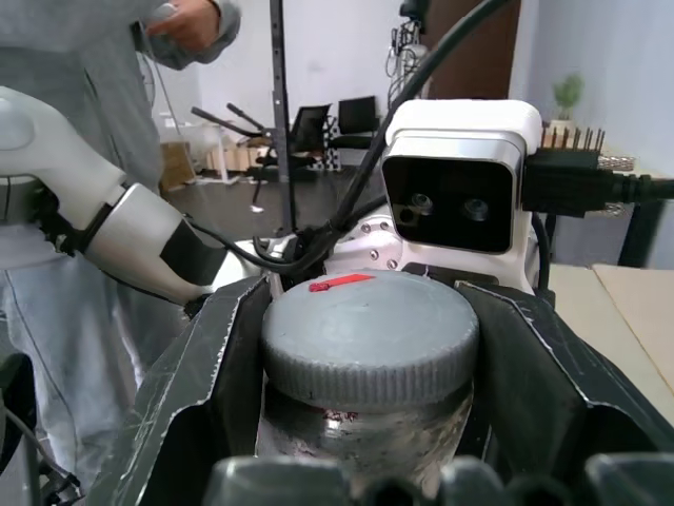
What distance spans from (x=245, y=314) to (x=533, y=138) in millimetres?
95

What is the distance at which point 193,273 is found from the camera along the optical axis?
0.939ft

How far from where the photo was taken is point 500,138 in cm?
11.9

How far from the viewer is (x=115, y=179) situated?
0.28 m

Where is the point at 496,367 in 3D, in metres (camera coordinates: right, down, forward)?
(0.031, 0.022, 0.079)

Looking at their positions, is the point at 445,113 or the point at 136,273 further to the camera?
the point at 136,273

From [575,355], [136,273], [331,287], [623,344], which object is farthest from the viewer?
[623,344]

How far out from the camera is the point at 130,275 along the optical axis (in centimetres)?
27.9

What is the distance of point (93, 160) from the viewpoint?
27.0 cm

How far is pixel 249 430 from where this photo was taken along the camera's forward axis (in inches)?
2.85

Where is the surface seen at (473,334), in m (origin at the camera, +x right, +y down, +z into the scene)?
(0.027, 0.016, 0.080)

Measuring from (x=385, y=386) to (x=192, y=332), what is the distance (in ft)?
0.12

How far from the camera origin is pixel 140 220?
27.2 cm

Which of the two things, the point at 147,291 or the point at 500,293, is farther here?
the point at 147,291

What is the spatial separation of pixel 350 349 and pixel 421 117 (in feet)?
0.28

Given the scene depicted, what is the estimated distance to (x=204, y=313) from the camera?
0.08 metres

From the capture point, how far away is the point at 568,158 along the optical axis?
0.381ft

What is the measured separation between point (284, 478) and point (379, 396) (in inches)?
0.90

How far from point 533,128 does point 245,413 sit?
0.11 metres

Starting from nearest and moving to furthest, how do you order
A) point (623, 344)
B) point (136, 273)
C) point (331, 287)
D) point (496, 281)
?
1. point (331, 287)
2. point (496, 281)
3. point (136, 273)
4. point (623, 344)

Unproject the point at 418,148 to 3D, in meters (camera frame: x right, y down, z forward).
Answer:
(0.026, -0.032, 0.128)

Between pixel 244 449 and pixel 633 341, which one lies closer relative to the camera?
pixel 244 449

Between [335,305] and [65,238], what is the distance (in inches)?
9.55
